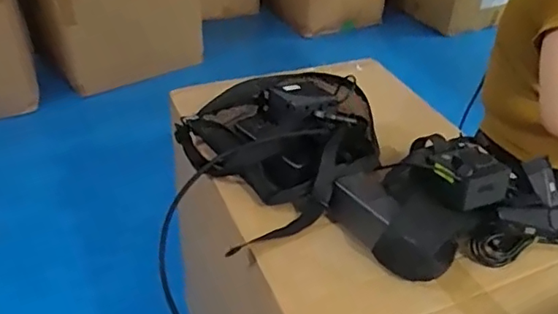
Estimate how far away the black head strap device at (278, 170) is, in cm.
75.9
